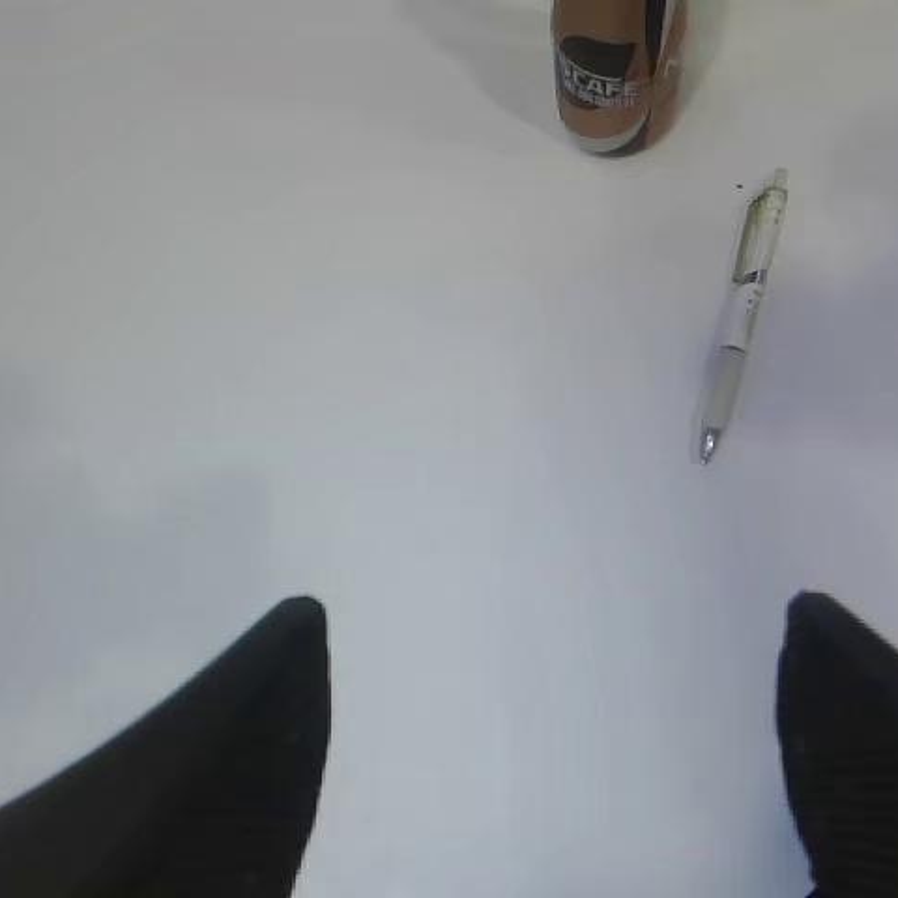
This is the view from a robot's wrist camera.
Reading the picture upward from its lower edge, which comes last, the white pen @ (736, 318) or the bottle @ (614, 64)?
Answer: The bottle.
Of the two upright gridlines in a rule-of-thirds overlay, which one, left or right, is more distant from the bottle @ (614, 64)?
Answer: Left.
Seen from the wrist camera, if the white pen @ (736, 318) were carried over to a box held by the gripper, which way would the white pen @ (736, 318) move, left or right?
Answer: Left.
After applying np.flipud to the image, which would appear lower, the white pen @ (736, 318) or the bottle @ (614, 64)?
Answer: The bottle.
